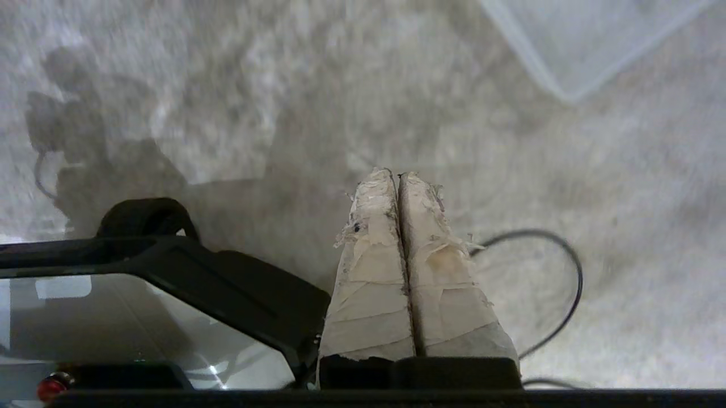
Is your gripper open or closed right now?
It is closed, with the two fingers pressed together.
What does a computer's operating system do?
It manages the computer's hardware and lets other programs run on it.
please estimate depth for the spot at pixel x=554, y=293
Looks like 57.2 centimetres.
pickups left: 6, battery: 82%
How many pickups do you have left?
6 pickups
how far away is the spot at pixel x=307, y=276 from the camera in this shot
That's 58.6 centimetres.
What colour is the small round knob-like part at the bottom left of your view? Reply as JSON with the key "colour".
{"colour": "red"}
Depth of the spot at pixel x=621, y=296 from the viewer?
Roughly 56.8 centimetres from the viewpoint.
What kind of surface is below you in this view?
A mottled grey floor
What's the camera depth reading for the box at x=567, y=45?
The camera is 44.7 centimetres from the box at x=567, y=45.
